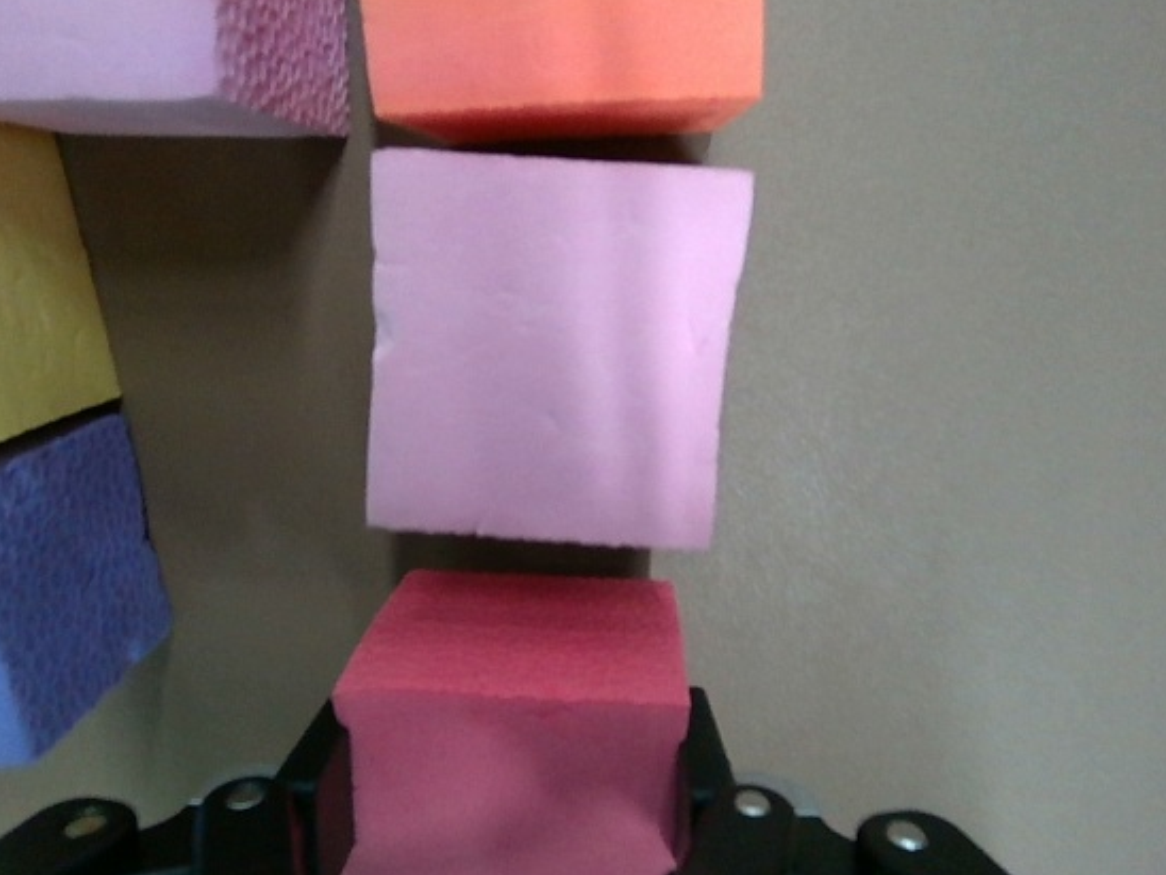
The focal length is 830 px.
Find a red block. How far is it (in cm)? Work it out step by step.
Location: (507, 741)
Endpoints: (352, 757), (677, 757)
Apparent size = 677 - 352 = 325 px
True size ≈ 5.4 cm
Distance from the camera = focal length * true size / apparent size = 830 * 5.4 / 325 = 13.8 cm
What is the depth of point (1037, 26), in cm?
16.9
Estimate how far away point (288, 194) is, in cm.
18.5
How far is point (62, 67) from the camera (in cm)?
12.3
